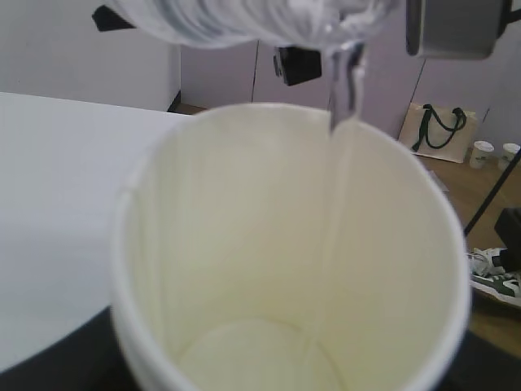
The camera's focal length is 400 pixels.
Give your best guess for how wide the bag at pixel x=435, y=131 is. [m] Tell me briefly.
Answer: About 0.36 meters, judging by the image.
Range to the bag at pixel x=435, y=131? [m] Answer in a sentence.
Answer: The camera is 2.15 meters from the bag at pixel x=435, y=131.
